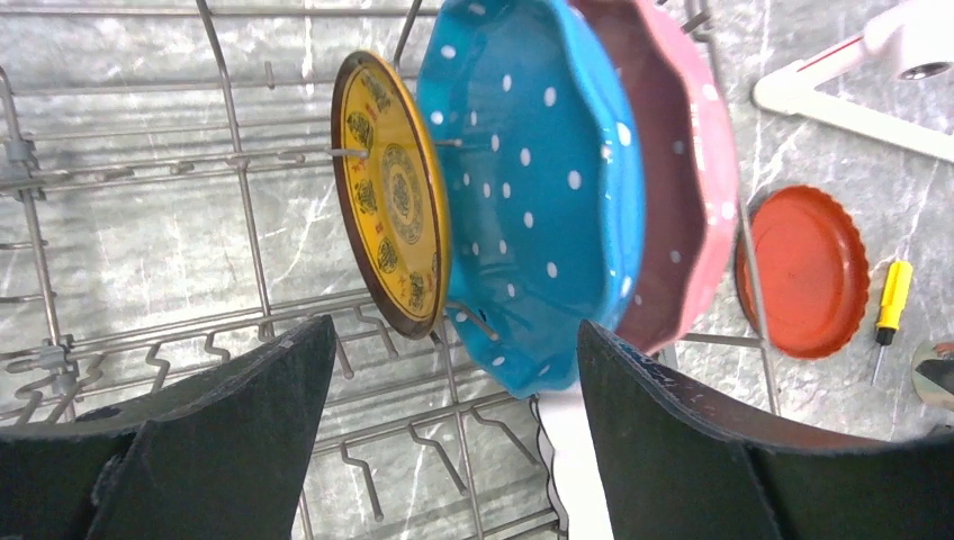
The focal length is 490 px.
Operator: Can you tell how far the blue plate seen at (x=540, y=169) is from the camera? No need to be exact.
Robot: roughly 8 inches
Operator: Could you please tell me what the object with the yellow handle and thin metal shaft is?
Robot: It looks like a small screwdriver.
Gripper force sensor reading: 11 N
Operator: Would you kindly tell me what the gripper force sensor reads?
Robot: 11 N
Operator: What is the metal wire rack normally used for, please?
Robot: Holding dishes while they're washed or dried.
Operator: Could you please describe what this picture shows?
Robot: A gripper's two dark fingers reach towards a metal wire rack holding several colourful plates or dishes, with a few other items lying on a grey marbled surface.
Operator: Tell me how far into the scene the yellow-centred plate seen at (x=394, y=197) sits, measured from the camera. No need to be exact.
Robot: roughly 11 inches
